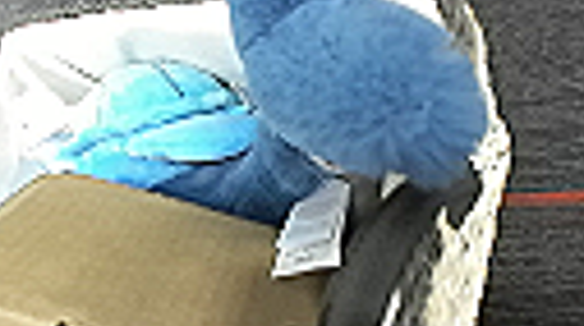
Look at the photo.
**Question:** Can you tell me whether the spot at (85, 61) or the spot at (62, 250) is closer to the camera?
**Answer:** Should be the spot at (62, 250).

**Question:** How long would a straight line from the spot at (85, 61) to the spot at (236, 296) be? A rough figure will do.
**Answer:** ~28 cm

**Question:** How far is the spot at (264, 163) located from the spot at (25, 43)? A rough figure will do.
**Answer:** Somewhere around 28 cm.

